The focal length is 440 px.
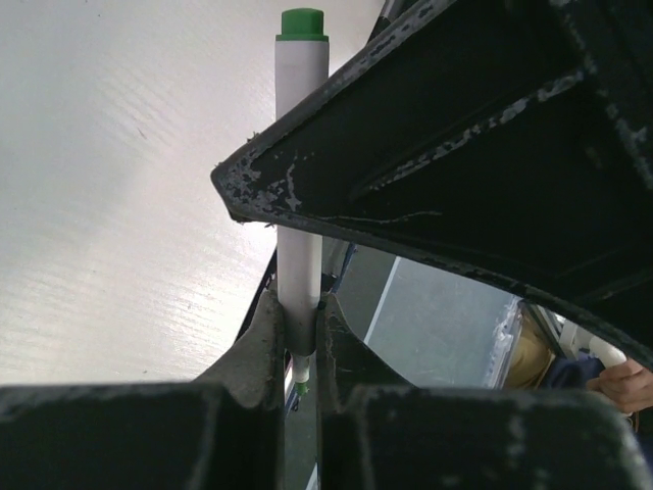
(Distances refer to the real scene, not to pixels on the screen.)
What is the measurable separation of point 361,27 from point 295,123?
220 millimetres

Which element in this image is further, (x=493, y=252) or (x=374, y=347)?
(x=374, y=347)

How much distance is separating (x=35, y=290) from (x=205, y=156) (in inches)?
3.64

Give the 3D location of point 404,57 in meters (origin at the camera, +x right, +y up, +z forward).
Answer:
(0.014, 0.035, 0.082)

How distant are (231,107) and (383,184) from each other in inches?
5.69

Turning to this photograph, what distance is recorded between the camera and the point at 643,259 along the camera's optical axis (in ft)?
0.270

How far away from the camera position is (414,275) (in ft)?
1.298

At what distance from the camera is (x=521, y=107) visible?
0.257 ft

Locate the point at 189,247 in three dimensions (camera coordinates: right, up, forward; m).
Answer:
(-0.067, -0.001, 0.210)

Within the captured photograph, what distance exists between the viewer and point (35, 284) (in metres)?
0.159

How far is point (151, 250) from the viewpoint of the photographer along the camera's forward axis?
7.66 inches

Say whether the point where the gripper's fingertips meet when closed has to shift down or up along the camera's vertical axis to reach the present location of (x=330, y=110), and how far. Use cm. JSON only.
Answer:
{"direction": "up", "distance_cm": 4.6}

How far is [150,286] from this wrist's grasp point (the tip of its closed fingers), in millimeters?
87

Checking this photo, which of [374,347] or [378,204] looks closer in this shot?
[378,204]

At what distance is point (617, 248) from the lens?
8.3 cm

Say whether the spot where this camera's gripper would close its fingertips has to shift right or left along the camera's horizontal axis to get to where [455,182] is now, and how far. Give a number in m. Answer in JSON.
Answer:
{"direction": "right", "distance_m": 0.034}

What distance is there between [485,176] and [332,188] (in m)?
0.032

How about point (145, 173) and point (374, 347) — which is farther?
point (374, 347)

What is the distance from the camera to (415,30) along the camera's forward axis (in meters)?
0.078

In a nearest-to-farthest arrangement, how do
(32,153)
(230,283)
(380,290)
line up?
(32,153) < (230,283) < (380,290)

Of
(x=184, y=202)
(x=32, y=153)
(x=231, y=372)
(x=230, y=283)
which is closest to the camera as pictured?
(x=231, y=372)

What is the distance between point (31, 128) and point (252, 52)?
0.110 meters

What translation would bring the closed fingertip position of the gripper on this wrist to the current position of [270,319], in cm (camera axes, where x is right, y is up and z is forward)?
(-0.7, -0.1, -3.7)

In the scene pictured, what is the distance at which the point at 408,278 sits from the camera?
15.23 inches

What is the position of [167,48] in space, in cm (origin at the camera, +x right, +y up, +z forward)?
(-6.8, 8.3, 18.3)

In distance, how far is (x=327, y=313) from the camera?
0.117 metres
